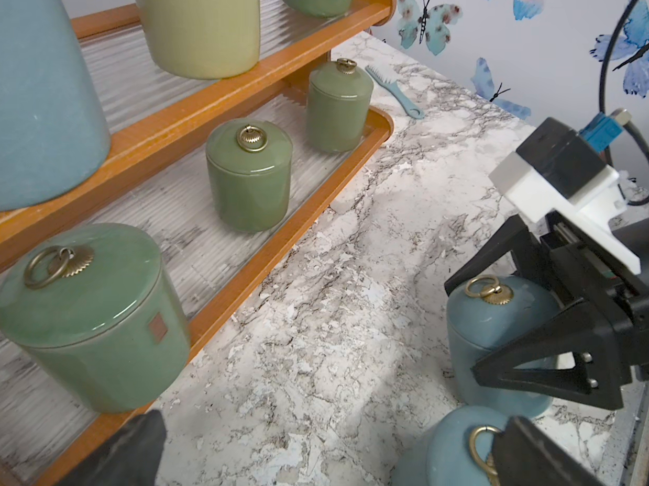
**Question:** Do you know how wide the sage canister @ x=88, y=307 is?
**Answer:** ~10.7 cm

